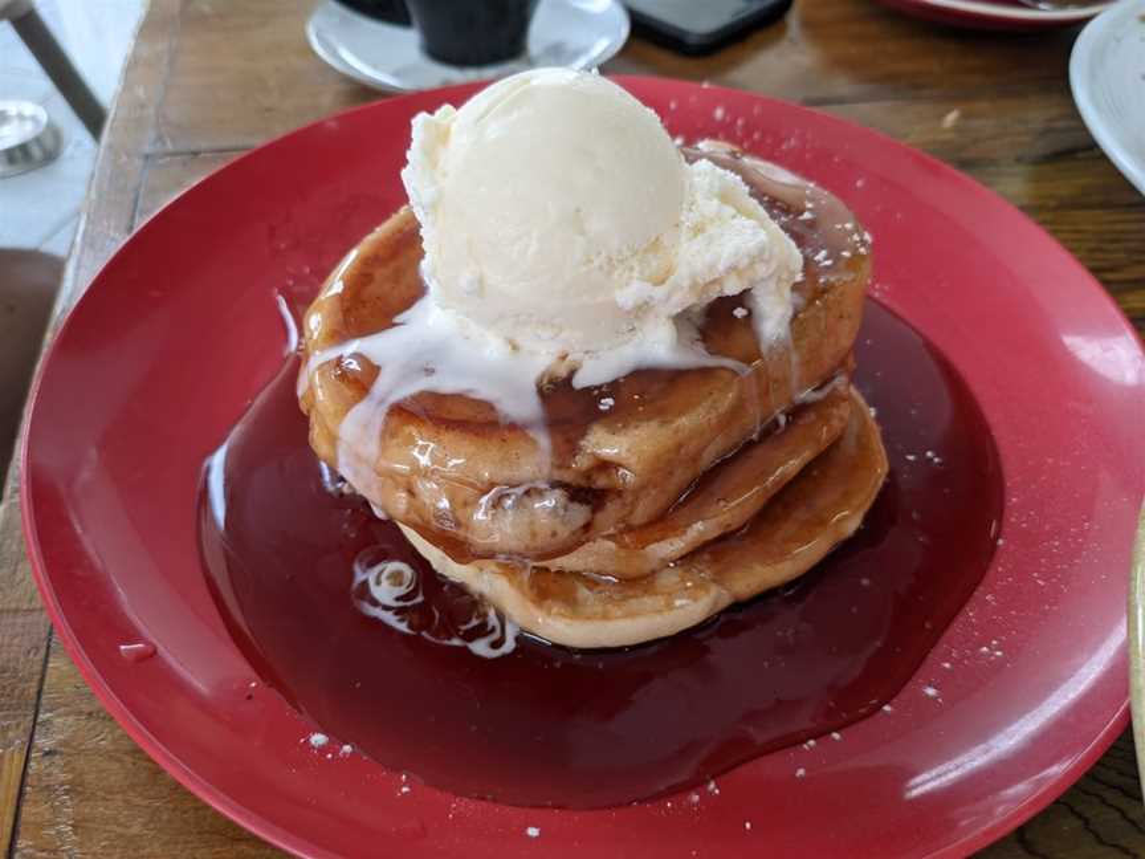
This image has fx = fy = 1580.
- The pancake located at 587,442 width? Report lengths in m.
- 0.118 meters
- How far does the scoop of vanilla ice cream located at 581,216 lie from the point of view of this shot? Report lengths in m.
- 0.327 meters
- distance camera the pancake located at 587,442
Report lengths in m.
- 0.331 meters
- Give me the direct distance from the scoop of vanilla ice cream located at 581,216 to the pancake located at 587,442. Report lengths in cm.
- 4.7 centimeters
